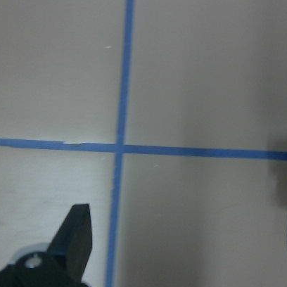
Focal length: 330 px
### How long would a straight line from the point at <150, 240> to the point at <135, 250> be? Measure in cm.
2.1 cm.

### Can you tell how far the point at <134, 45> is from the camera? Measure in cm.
37.6 cm.

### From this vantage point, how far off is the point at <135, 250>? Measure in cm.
38.1 cm.

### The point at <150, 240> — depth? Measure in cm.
38.0 cm.

